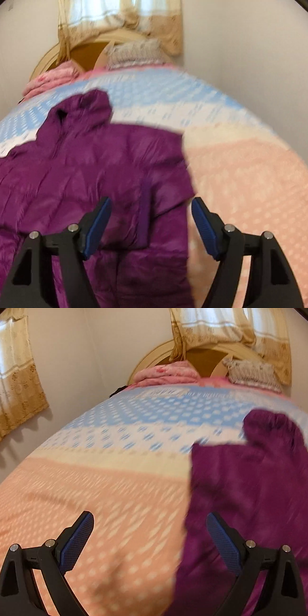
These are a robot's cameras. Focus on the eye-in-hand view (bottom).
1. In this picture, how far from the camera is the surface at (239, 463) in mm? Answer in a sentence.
From where the picture was taken, the surface at (239, 463) is about 222mm away.
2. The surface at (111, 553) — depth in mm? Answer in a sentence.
The surface at (111, 553) has a depth from the camera of 157mm.
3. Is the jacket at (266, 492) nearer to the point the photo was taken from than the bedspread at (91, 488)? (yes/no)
yes
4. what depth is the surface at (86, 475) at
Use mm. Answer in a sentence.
The z-distance from the camera to the surface at (86, 475) is 295mm.
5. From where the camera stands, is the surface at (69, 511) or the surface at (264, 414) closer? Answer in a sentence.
Of the two, the surface at (69, 511) and the surface at (264, 414), the one nearest the camera is the surface at (69, 511).
